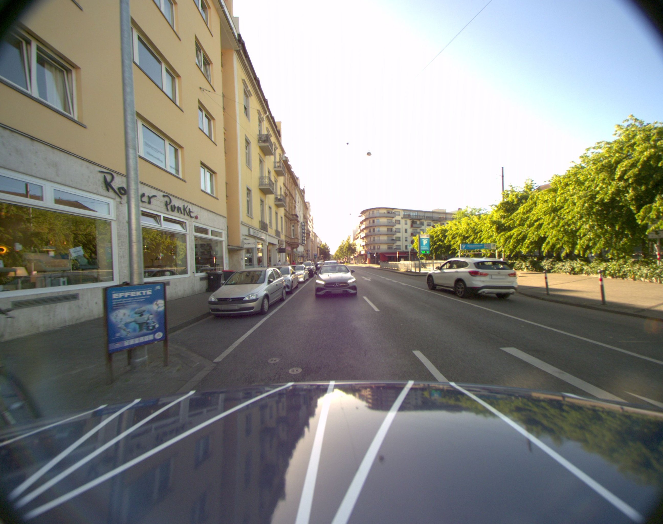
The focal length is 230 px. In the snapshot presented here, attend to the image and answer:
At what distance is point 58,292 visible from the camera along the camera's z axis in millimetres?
5693

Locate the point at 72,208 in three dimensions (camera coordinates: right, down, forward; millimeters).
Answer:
(-8058, -1721, 7194)

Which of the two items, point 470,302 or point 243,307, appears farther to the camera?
point 470,302

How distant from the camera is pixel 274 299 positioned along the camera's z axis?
26.8 ft

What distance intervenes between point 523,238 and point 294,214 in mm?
29079

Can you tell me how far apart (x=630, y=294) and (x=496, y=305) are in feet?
27.1

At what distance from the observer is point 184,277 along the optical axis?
1047cm

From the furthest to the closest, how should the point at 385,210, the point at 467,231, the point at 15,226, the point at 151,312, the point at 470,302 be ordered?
the point at 385,210
the point at 467,231
the point at 15,226
the point at 470,302
the point at 151,312

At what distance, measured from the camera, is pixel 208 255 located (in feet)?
46.9

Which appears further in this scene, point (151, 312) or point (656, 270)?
point (656, 270)

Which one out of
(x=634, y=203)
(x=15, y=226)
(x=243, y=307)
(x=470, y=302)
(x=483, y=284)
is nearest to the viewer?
(x=243, y=307)

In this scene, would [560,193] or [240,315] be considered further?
[560,193]

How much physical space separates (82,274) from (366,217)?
243ft

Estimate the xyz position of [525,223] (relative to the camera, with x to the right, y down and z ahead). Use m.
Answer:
(16.44, -3.49, 19.84)

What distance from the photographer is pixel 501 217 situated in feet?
76.9

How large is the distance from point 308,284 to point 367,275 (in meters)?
11.4

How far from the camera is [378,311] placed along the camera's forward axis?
793 cm

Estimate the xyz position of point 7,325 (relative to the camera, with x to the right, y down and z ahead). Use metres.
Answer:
(-6.58, 1.22, 4.70)

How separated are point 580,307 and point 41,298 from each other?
15.7 m

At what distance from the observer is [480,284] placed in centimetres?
779

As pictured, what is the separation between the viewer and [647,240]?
32.7ft

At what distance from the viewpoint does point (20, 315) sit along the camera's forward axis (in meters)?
4.90

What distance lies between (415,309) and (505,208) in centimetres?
2186
